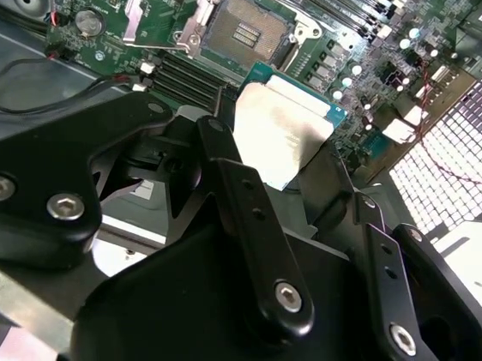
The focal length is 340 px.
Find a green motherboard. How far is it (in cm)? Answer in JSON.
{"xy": [352, 22], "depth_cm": 26.2}
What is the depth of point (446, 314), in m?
0.090
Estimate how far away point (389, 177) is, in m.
0.297
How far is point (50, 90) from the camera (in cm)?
25.1
